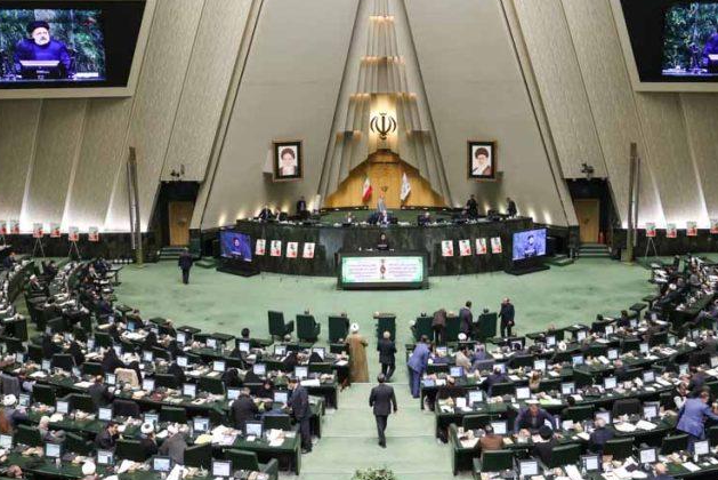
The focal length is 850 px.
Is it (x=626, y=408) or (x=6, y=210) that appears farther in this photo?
(x=6, y=210)

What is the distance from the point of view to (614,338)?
18567 millimetres

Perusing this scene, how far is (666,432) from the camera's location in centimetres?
1283

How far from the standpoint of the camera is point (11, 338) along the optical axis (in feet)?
59.7

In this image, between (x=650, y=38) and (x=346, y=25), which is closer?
(x=650, y=38)

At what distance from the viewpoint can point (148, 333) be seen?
1917 centimetres

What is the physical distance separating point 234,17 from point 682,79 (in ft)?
51.3

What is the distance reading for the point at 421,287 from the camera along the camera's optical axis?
27790 mm

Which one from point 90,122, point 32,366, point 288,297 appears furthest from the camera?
point 90,122

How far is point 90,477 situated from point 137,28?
21.1 m

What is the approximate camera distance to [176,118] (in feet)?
104

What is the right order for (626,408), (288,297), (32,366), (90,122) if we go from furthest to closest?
(90,122) → (288,297) → (32,366) → (626,408)

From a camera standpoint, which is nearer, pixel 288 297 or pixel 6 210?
pixel 288 297

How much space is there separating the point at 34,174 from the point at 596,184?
21.8 metres

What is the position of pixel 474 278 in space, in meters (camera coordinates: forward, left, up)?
(29.61, -4.03, -1.33)

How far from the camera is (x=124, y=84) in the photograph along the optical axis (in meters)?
30.1

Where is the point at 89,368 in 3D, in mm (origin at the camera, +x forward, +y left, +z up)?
(16378, 5111, -2435)

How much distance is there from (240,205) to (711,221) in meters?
18.5

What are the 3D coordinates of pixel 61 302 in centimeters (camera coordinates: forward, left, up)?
(2317, 800, -167)

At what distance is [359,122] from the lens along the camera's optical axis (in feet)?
129

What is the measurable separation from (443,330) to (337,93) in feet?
56.6

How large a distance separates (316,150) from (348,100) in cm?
379

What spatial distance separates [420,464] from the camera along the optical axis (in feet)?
44.5
